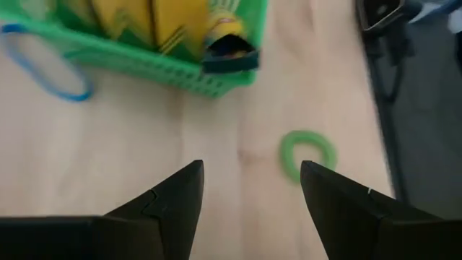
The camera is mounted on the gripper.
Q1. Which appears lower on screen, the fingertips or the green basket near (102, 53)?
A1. the fingertips

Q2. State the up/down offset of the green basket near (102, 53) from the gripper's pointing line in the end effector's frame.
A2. up by 2.1 inches

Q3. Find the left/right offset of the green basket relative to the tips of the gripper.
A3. left by 3.8 inches

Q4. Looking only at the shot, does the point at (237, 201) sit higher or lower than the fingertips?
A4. lower

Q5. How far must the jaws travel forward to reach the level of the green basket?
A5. 2.6 inches

